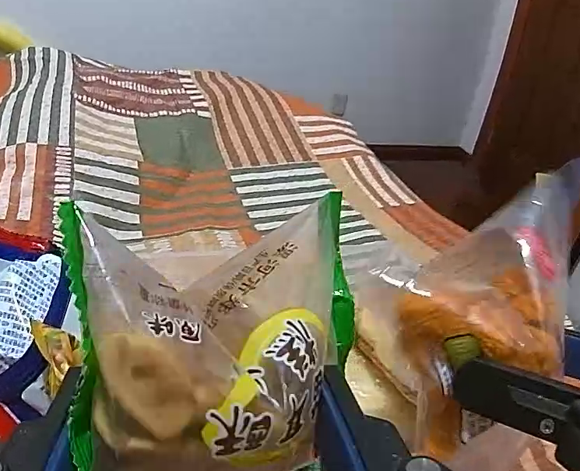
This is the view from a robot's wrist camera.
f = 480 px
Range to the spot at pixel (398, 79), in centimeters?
194.9
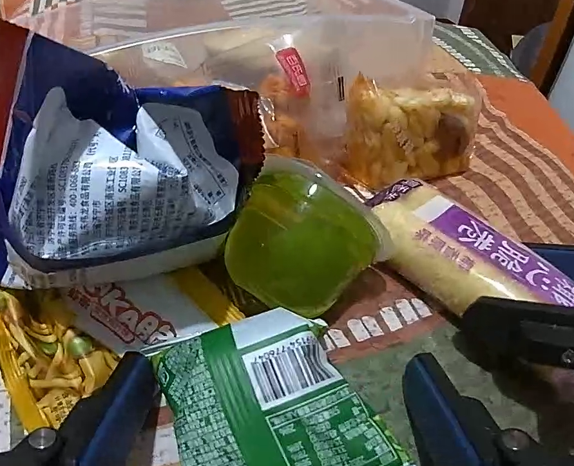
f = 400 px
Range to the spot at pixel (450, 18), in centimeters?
200.0
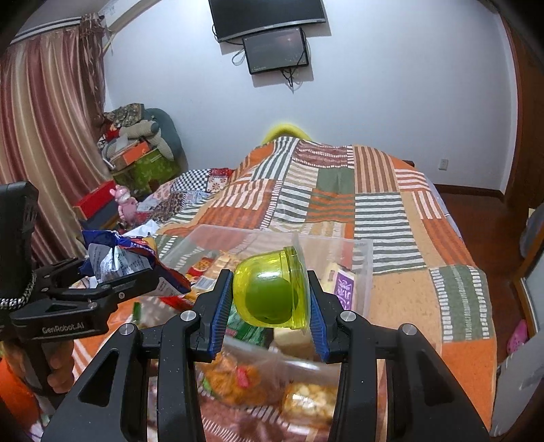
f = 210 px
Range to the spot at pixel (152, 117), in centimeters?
141.0
